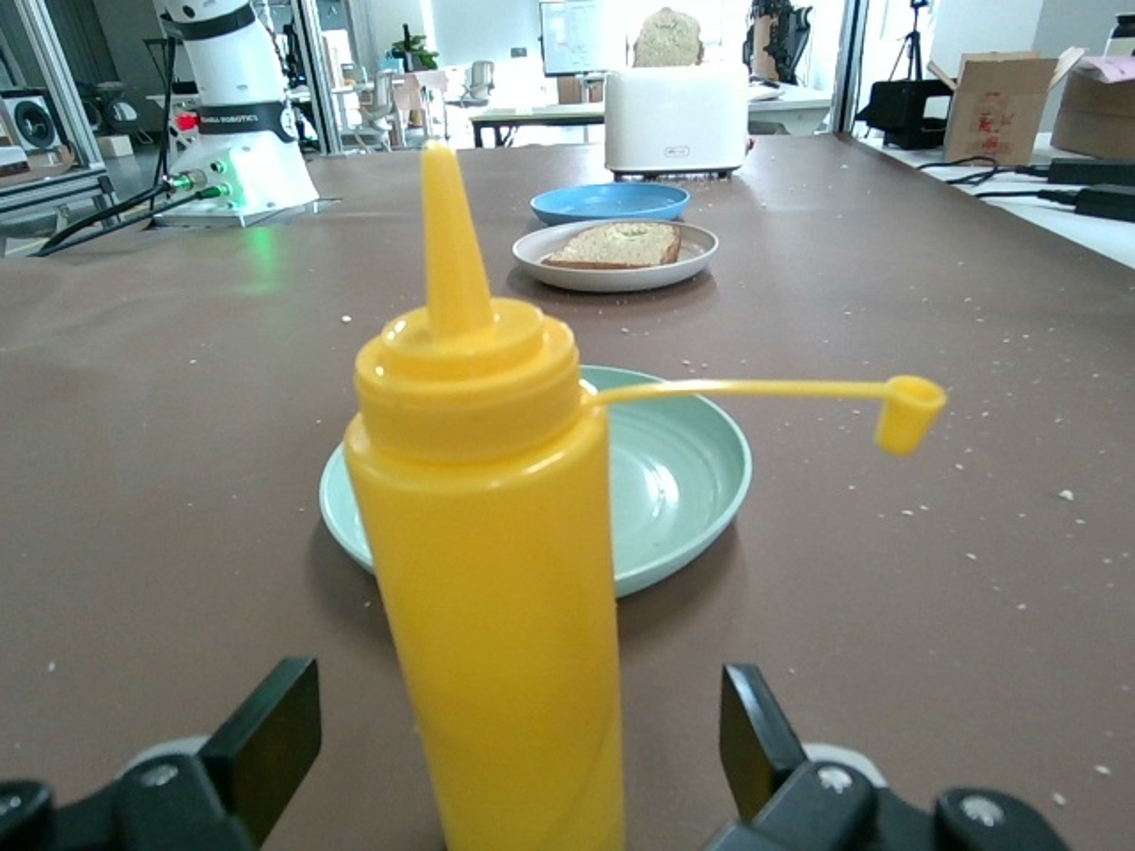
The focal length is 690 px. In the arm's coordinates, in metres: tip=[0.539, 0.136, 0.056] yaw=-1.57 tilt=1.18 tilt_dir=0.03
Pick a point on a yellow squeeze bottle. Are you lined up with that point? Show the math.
Yellow squeeze bottle: at (474, 442)
Going straight down, the gripper lands at: (526, 678)
Gap right in the image ≈ 0.001 m
Gap up in the image ≈ -0.024 m, after correcting for the viewing angle (in raw pixels, the point is above the landing spot)
Image right, in the arm's axes = (cos(yaw), sin(yaw)) = (cos(-1.57), sin(-1.57)) = (0.001, -1.000)
Image up, in the arm's axes = (-sin(yaw), cos(yaw)) = (1.000, 0.001)
Move = gap right × image right + gap up × image up = 0.001 × (0.001, -1.000) + (-0.024) × (1.000, 0.001) = (-0.024, -0.001) m
Goal = tip + move = (0.539, 0.136) + (-0.024, -0.001) = (0.515, 0.135) m
Length of the move = √((-0.024)² + (-0.001)²) = 0.024 m
Lined up (within 0.02 m)? 0.024 ≥ 0.02, so no
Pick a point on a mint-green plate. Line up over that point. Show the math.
Mint-green plate: at (680, 452)
Going straight down, the gripper lands at: (526, 678)
Gap right in the image ≈ 0.064 m
Gap up in the image ≈ 0.184 m
Image right, in the arm's axes = (cos(yaw), sin(yaw)) = (cos(-1.57), sin(-1.57)) = (0.001, -1.000)
Image up, in the arm's axes = (-sin(yaw), cos(yaw)) = (1.000, 0.001)
Move = gap right × image right + gap up × image up = 0.064 × (0.001, -1.000) + 0.184 × (1.000, 0.001) = (0.184, -0.064) m
Goal = tip + move = (0.539, 0.136) + (0.184, -0.064) = (0.723, 0.072) m
Length of the move = √(0.184² + (-0.064)²) = 0.195 m
Lined up before the move (within 0.02 m)? 0.195 ≥ 0.02, so no
